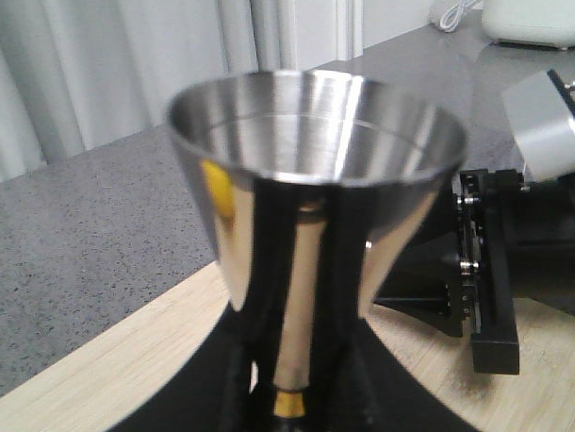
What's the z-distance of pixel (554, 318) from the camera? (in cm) About 27.7 cm from the camera.
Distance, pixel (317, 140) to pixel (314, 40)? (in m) 0.771 m or so.
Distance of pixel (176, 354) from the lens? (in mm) Pixel (176, 354) sits about 276 mm away.
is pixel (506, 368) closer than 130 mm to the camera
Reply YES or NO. NO.
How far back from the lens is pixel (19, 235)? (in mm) 427 mm or so.
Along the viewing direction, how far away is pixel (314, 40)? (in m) It's about 0.817 m away.
